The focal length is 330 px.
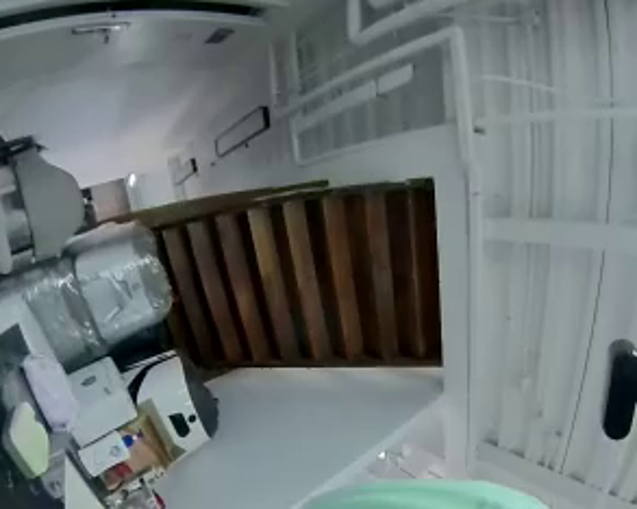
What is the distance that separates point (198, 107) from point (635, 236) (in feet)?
13.236

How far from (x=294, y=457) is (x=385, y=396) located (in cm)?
78.4

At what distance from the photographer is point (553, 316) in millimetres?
1511

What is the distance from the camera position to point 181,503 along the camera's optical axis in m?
1.413

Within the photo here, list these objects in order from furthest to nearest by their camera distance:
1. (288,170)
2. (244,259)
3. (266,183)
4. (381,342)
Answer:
1. (266,183)
2. (288,170)
3. (244,259)
4. (381,342)

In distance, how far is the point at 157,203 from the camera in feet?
20.907

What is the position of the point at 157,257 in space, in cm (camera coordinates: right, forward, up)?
(-85.5, 181.6, 1.7)

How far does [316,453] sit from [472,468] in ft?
4.324

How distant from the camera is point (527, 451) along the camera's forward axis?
5.591ft

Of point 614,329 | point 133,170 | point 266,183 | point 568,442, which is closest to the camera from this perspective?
point 614,329

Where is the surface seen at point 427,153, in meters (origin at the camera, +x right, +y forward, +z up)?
(0.574, 1.846, 0.590)

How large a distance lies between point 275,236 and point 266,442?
1435 millimetres

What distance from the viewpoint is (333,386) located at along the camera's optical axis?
91.96 inches

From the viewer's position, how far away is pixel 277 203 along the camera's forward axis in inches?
94.41

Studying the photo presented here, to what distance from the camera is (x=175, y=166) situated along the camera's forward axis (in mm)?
5738

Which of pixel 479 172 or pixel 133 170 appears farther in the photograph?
pixel 133 170

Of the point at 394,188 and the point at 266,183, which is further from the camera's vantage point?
the point at 266,183

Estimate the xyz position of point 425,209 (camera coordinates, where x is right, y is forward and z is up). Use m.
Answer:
(0.637, 2.030, 0.297)

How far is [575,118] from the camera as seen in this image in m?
1.334

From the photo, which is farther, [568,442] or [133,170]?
[133,170]

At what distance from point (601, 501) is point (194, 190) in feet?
21.406

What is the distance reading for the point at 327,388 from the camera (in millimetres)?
2331

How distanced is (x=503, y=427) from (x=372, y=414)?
100.7 cm
